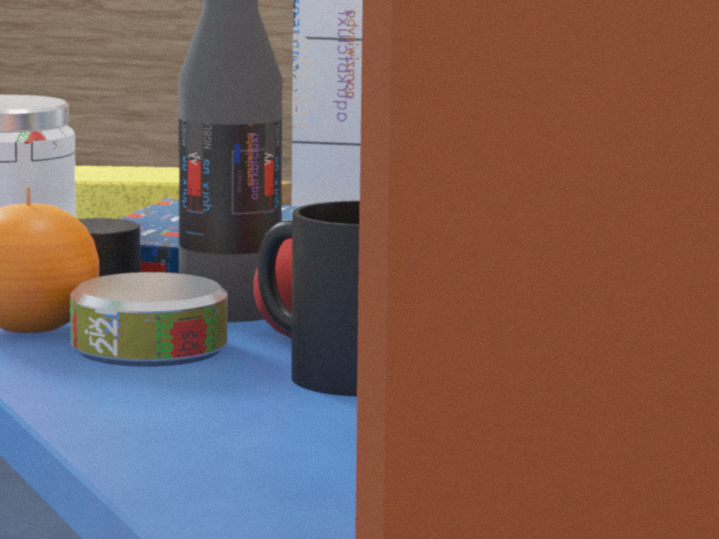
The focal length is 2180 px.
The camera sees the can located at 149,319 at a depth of 114.2 centimeters.
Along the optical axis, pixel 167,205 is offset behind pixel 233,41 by 25.3 centimeters.
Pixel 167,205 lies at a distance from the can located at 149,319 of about 35.1 centimeters.
